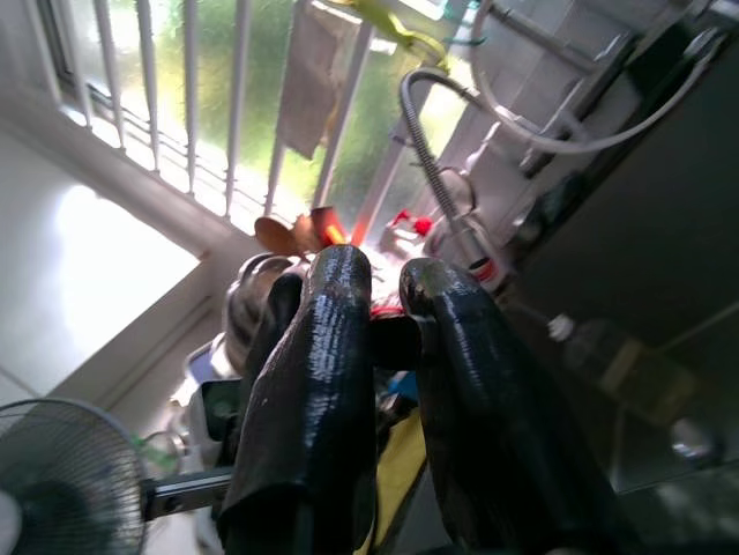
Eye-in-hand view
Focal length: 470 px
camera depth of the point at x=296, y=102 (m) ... 0.78
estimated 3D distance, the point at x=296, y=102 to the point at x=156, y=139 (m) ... 0.47
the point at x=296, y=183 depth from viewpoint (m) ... 0.97
